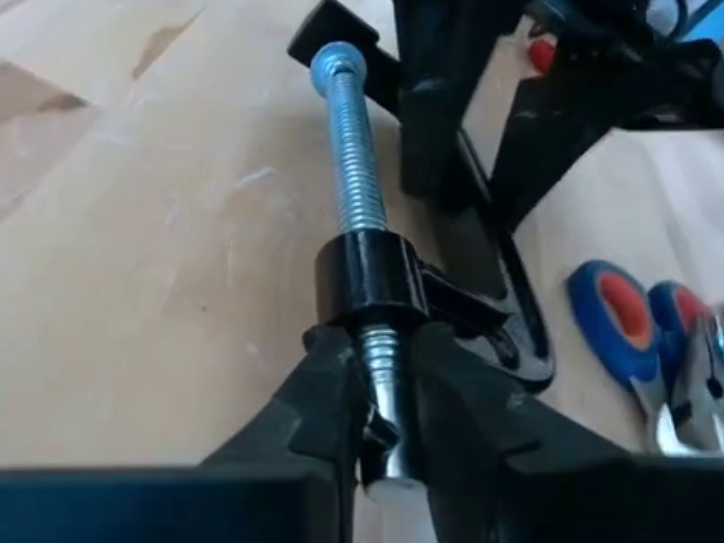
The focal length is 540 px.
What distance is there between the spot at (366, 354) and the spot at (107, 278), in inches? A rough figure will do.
3
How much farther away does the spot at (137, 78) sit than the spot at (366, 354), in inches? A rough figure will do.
3
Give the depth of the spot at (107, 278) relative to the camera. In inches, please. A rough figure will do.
5
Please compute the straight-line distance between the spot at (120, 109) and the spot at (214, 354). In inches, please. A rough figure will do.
3
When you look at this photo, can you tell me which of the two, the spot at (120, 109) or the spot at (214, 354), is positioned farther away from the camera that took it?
spot at (120, 109)
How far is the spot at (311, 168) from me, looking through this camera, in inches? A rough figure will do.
7
